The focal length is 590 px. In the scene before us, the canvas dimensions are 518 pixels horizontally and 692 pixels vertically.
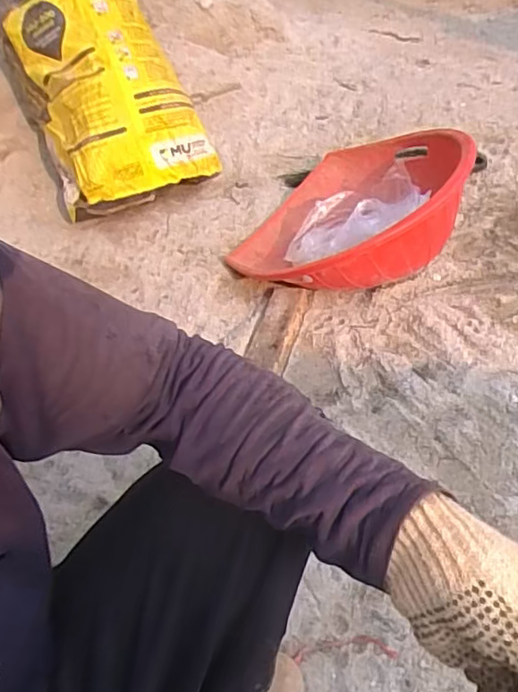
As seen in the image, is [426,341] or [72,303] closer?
[72,303]

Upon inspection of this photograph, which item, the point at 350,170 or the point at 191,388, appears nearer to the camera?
the point at 191,388

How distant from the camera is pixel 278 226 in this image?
4.091 ft

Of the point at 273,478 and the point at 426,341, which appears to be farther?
the point at 426,341

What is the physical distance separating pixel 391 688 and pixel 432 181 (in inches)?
33.25

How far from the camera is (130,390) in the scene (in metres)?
0.38

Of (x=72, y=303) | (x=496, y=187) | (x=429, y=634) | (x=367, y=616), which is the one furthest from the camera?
(x=496, y=187)

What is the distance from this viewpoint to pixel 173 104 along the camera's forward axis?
51.83 inches

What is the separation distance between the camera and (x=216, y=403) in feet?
1.29

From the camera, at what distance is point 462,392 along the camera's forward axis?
0.88 metres

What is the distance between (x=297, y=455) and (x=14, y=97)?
1595mm

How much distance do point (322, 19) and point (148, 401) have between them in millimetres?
2169

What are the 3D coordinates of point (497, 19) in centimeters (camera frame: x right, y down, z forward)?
(77.7, -106.2, 188.3)

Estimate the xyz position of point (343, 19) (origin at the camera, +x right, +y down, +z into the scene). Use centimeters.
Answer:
(29.9, -115.8, 207.4)

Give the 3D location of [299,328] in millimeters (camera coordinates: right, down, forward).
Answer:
(72, -32, 1046)

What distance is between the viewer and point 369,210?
1.10 meters

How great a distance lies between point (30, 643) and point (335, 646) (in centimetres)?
41.5

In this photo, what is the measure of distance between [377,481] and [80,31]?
4.323 feet

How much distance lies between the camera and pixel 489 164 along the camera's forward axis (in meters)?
1.23

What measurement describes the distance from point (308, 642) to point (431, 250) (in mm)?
643

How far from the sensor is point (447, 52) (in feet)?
5.62

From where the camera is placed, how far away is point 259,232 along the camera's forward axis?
4.091ft

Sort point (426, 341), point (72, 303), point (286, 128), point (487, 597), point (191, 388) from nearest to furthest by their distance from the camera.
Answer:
point (487, 597) → point (72, 303) → point (191, 388) → point (426, 341) → point (286, 128)
